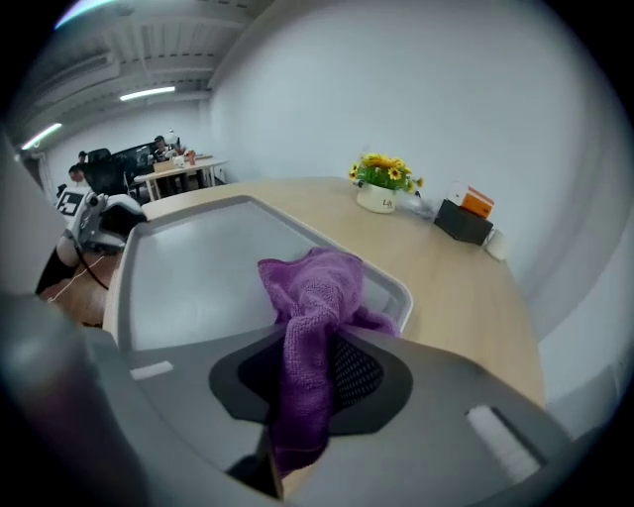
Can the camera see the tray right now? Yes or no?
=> yes
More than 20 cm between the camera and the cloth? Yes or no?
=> no
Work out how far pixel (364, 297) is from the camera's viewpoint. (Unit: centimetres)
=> 15.4
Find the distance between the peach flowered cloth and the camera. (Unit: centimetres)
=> not in this picture
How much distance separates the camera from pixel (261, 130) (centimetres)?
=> 132.8
